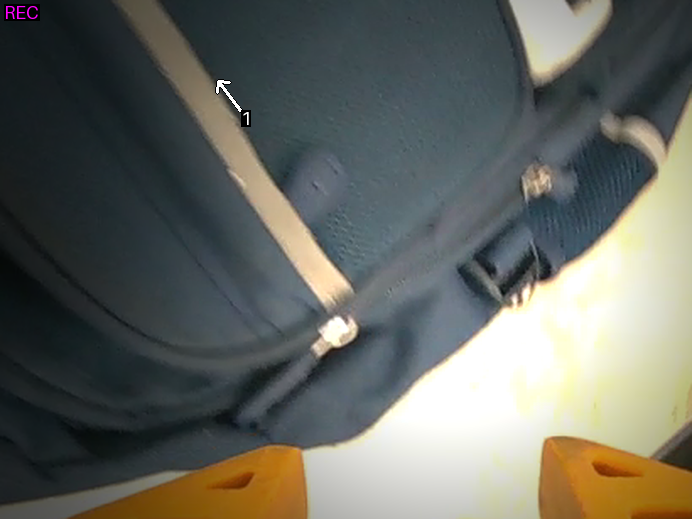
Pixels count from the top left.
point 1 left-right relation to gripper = left
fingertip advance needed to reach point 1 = 8.8 centimeters
